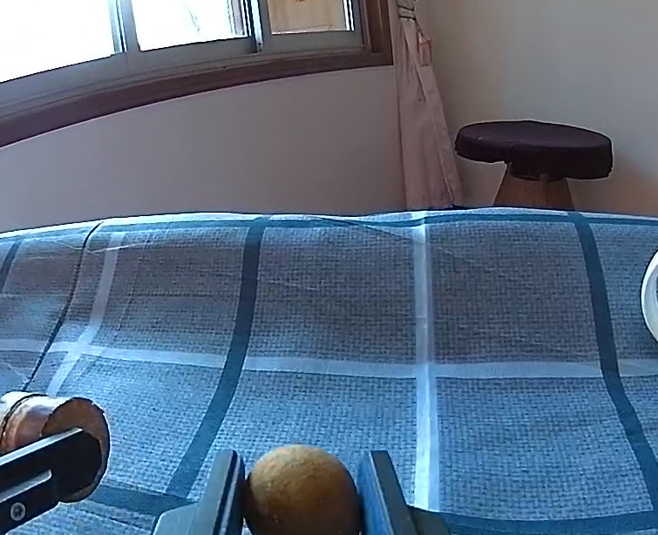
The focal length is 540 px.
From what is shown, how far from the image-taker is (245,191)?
1.71 m

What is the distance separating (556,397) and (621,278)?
0.291 ft

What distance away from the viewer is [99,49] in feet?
4.33

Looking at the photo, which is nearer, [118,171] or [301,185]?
[118,171]

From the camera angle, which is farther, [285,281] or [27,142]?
[27,142]

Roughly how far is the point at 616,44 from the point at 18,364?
2332 mm

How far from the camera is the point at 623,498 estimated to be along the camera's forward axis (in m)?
0.18

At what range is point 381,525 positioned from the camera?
0.09 meters

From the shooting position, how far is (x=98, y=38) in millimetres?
1307

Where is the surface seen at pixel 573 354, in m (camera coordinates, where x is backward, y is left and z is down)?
(-0.269, -0.134, 0.044)

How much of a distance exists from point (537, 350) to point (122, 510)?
22.3 cm

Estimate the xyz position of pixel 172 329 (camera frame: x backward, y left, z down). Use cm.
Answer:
(-31.5, 9.6, 3.7)

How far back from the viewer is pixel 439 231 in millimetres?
319

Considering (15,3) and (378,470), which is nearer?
(378,470)

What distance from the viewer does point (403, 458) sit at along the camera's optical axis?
21.9 cm

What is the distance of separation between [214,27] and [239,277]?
1.56 m

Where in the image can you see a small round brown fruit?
(304, 506)

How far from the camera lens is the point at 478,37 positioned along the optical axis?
7.237 feet
